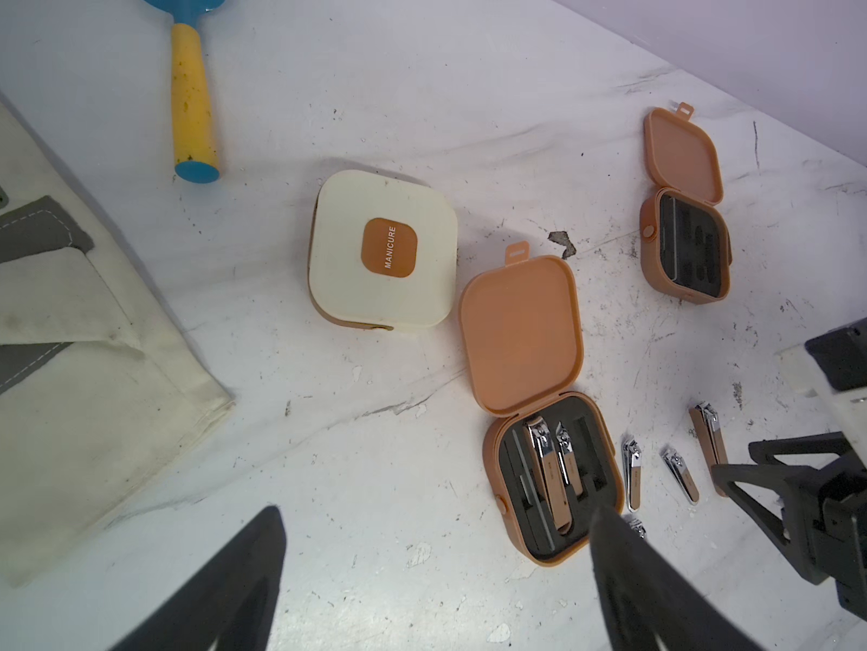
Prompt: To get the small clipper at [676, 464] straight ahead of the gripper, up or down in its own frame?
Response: down

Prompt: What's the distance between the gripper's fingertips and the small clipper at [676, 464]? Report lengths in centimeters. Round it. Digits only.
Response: 35

